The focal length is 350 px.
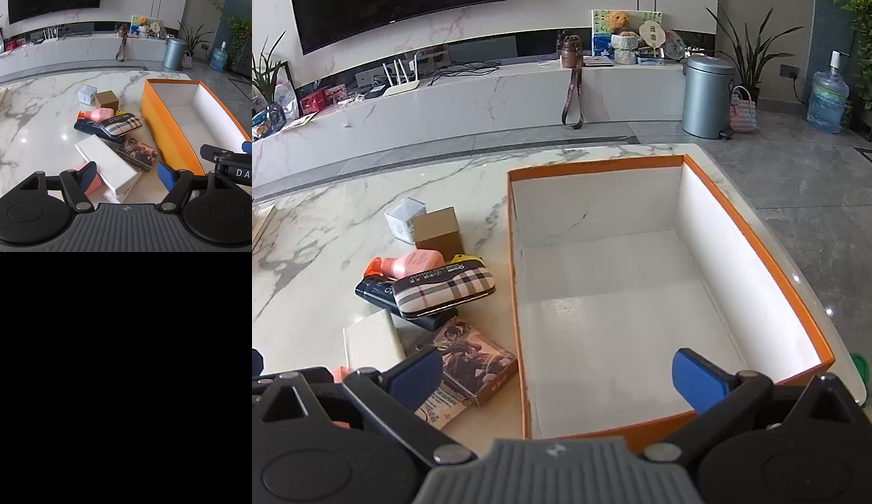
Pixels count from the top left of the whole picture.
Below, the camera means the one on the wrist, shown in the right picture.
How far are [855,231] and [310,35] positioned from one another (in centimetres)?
282.4

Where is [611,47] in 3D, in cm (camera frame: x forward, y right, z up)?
(169.0, 26.8, 110.3)

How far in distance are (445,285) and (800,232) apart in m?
1.221

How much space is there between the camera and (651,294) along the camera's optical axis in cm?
39.2

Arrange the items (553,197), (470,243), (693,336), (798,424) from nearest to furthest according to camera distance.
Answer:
(798,424), (693,336), (553,197), (470,243)

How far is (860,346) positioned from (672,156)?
0.847m

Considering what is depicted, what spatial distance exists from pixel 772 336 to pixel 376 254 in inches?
19.82

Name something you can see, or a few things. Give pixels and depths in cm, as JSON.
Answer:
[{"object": "empty orange box", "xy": [660, 306], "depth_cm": 37.9}]

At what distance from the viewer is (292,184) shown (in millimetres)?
1653

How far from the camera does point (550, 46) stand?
1786mm

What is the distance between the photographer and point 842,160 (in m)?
1.539

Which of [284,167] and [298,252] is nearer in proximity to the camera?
[298,252]

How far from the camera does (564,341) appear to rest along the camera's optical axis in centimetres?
35.4

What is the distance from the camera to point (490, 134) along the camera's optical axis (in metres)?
1.764

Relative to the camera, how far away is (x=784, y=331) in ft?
0.797

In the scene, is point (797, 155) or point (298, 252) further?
point (797, 155)

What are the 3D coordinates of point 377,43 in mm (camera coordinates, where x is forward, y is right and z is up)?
(1569, -1025, 1179)

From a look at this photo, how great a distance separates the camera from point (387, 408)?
0.216 feet
